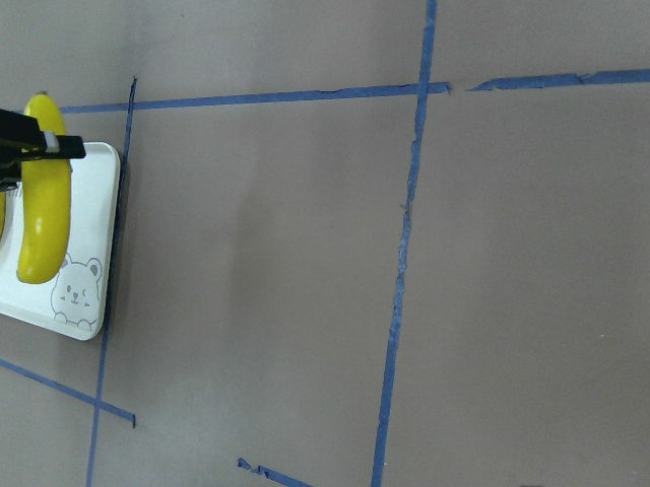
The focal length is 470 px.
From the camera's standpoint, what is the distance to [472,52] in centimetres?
41.1

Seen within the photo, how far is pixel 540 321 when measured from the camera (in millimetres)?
375

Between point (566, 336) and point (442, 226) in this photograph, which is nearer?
point (566, 336)

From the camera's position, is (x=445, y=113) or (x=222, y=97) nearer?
(x=445, y=113)

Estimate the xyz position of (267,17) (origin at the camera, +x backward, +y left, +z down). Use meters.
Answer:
(-0.522, 0.065, -0.249)

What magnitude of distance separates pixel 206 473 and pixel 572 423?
38.7cm

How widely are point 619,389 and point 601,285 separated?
0.253 ft

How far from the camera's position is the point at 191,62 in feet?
1.88

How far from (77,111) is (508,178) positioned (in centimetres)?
60.3

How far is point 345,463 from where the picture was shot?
450 mm

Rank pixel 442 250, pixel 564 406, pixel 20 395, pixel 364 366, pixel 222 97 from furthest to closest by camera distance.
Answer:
pixel 20 395, pixel 222 97, pixel 364 366, pixel 442 250, pixel 564 406

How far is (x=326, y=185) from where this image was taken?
18.71 inches

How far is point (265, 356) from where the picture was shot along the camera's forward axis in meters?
0.50

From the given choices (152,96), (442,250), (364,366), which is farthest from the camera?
(152,96)

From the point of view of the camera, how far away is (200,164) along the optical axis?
55.9 centimetres

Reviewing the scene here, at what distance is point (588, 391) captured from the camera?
14.04 inches

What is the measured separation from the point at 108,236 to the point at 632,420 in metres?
0.60

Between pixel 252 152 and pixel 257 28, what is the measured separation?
14.0 cm

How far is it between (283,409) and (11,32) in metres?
0.77

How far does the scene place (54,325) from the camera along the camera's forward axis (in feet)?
2.21

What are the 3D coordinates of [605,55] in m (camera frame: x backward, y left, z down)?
(-0.361, -0.216, -0.144)

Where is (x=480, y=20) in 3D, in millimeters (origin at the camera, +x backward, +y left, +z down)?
(-409, -135, -193)

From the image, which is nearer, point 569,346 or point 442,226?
point 569,346
